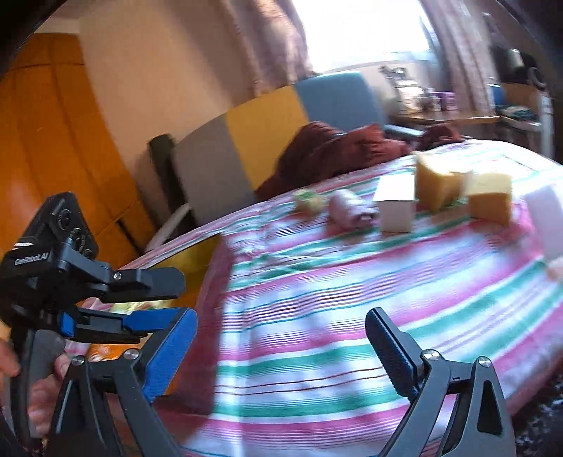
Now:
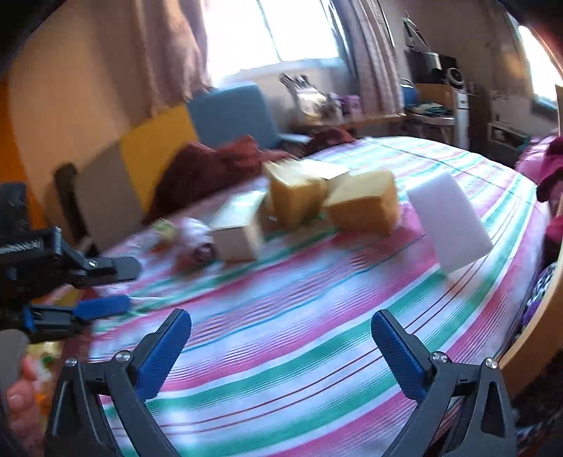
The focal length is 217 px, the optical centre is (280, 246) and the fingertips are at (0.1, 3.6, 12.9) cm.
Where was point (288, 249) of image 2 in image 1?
[436, 226]
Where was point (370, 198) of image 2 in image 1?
[500, 194]
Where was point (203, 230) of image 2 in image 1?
[361, 201]
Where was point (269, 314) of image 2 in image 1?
[435, 275]
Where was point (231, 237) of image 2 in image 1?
[394, 209]
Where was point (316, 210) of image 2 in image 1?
[452, 199]
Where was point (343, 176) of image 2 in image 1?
[470, 173]
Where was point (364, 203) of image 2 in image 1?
[494, 197]
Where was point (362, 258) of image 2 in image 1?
[493, 242]
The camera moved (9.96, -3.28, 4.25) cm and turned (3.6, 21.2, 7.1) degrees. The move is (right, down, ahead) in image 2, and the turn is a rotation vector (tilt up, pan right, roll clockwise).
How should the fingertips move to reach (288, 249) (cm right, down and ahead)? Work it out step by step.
Same point in image 1: (436, 226)
Lens distortion: too large to triangulate
Estimated depth ≈ 26.1 cm
Right of the camera = (x − centre x) × depth ÷ focal length = (288 − 280) × 26.1 ÷ 217 = 1.0 cm
Down from the camera = (y − centre y) × depth ÷ focal length = (249 − 246) × 26.1 ÷ 217 = 0.4 cm
From the fingertips = (right, down, depth) − fingertips = (1.0, 0.4, 26.1) − (0.1, 3.6, 12.9) = (0.9, -3.2, 13.2) cm
Would closing now pinch that exact spot? no
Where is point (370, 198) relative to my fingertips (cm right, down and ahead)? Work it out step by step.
Same point in image 1: (500, 194)
Lens distortion: too large to triangulate
Estimated depth ≈ 20.7 cm
Right of the camera ≈ 9.3 cm
Down from the camera ≈ -5.0 cm
From the fingertips = (right, down, depth) − fingertips = (9.3, -5.0, 20.7) − (0.1, 3.6, 12.9) = (9.2, -8.6, 7.8) cm
Would closing now pinch that exact spot? no
